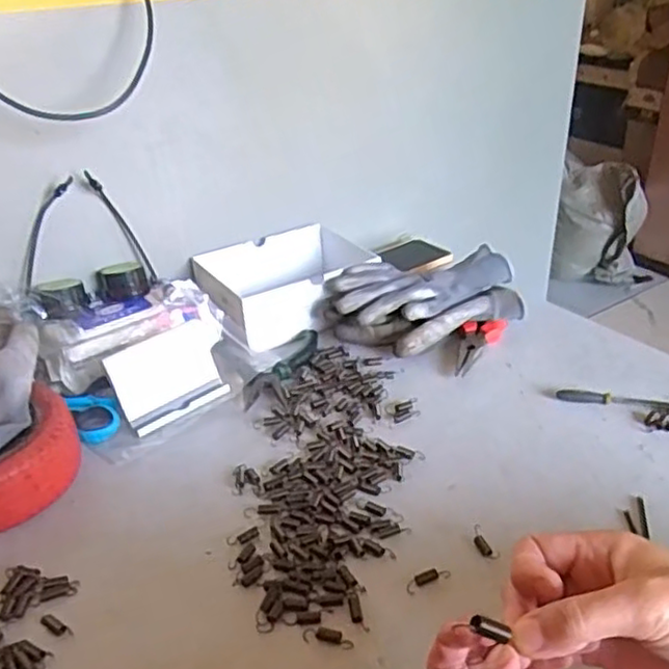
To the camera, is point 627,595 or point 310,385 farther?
point 310,385

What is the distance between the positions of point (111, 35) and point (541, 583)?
613 mm

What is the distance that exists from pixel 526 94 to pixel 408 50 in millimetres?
214

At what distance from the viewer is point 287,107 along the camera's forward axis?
92.1 centimetres

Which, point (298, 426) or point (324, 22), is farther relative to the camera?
point (324, 22)

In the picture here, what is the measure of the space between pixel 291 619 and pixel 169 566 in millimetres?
108

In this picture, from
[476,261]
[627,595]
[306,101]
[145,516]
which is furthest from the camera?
[306,101]

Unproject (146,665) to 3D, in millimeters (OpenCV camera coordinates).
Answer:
(-123, 219, 453)

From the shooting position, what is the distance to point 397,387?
2.327ft

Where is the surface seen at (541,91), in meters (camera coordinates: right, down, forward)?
(0.306, -0.351, 1.048)

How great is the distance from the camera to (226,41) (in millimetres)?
801

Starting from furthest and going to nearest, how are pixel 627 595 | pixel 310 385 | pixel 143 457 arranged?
pixel 310 385
pixel 143 457
pixel 627 595

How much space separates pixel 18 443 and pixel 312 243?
452 mm

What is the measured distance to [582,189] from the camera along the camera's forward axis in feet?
5.549

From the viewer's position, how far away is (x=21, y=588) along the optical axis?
50.7cm

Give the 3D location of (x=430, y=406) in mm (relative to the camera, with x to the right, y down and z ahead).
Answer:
(97, 73, 688)

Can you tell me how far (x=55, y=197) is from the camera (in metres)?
0.709

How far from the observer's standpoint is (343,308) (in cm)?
75.4

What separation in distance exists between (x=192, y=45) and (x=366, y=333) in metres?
0.351

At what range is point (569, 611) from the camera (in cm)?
27.7

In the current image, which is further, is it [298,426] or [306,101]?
[306,101]

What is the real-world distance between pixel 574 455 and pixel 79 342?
48.4 centimetres

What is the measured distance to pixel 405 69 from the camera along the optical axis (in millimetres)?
953
